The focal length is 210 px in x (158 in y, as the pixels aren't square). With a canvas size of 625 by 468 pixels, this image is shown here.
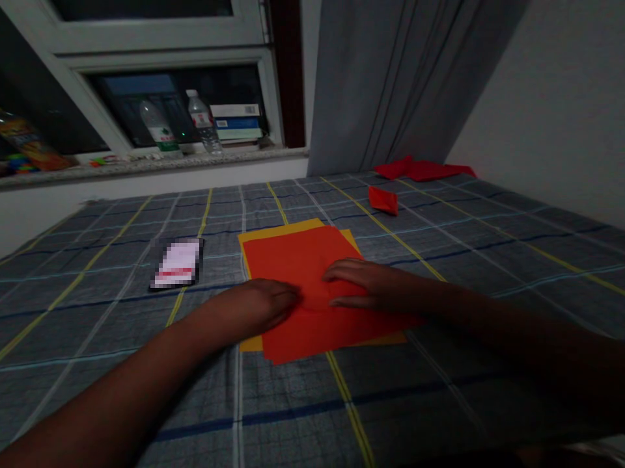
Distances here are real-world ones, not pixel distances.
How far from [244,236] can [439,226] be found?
1.469 ft

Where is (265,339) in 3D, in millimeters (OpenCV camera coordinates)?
(-63, 185, 267)

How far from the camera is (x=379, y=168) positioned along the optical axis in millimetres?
772

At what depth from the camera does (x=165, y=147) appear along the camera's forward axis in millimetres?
640

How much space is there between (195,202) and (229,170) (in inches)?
8.30

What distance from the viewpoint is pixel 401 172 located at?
0.785 meters

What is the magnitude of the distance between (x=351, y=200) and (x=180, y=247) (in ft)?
1.589

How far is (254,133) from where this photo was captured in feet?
2.336

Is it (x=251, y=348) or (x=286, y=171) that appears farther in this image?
(x=286, y=171)

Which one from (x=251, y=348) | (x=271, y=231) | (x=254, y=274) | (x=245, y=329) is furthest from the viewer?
(x=271, y=231)

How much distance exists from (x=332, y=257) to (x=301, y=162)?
575mm

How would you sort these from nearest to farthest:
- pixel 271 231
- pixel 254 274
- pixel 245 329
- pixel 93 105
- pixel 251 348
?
pixel 245 329 → pixel 251 348 → pixel 254 274 → pixel 271 231 → pixel 93 105

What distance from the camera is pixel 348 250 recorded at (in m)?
0.437

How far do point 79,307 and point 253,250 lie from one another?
312mm

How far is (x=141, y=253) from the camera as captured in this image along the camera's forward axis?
1.373ft

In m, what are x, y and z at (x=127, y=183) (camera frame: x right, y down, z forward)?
(-0.666, -0.245, 0.690)

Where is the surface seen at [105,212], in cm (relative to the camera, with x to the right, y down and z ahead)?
(-66.4, -9.4, 60.8)

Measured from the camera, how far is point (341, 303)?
0.280 metres

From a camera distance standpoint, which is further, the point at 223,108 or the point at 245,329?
the point at 223,108

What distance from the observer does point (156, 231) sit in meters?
0.512

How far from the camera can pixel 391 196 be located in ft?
1.895

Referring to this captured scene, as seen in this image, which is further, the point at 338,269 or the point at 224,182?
the point at 224,182

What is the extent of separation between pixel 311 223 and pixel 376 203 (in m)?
0.203
